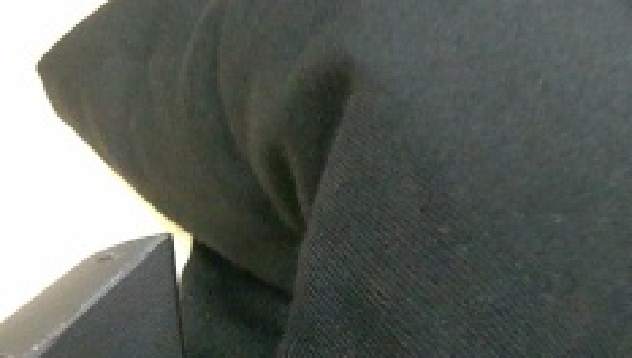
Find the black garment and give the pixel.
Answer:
(476, 204)

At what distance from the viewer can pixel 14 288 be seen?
152mm

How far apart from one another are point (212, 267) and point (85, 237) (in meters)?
0.042

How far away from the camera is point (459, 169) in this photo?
0.063m

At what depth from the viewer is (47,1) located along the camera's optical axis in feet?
0.768

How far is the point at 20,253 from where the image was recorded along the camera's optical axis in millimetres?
158

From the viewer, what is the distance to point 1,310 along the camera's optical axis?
147mm

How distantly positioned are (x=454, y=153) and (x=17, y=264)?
0.428 ft

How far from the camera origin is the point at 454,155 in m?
0.064

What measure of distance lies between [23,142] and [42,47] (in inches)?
1.82

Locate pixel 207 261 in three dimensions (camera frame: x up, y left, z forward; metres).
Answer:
(-0.019, 0.025, 0.141)

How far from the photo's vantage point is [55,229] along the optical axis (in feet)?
0.537

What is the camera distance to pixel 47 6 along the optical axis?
9.11 inches

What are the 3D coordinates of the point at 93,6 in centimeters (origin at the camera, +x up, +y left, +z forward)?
(6.2, 8.0, 23.2)
